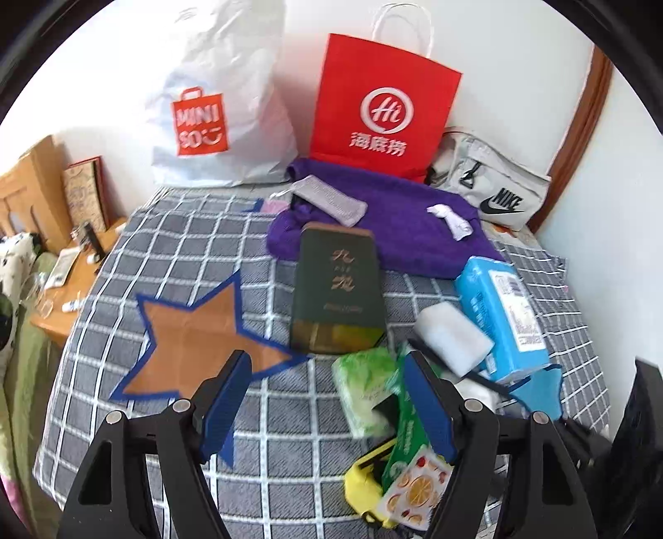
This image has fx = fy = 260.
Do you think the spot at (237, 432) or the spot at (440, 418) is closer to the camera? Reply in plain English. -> The spot at (440, 418) is nearer the lens.
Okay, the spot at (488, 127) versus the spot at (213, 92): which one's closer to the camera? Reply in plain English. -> The spot at (213, 92) is closest.
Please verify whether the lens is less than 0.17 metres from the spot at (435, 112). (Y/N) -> N
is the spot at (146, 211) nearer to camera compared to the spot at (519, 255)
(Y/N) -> Y
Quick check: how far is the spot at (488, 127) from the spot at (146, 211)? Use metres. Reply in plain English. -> The distance is about 0.735 metres.
